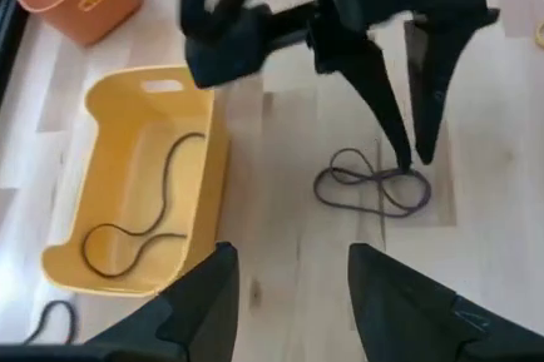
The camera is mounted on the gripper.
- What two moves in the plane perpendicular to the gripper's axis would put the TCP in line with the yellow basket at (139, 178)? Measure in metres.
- left: 0.104 metres / down: 0.046 metres
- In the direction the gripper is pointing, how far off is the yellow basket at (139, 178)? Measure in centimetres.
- around 20.6 centimetres
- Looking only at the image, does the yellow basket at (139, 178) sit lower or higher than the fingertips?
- higher
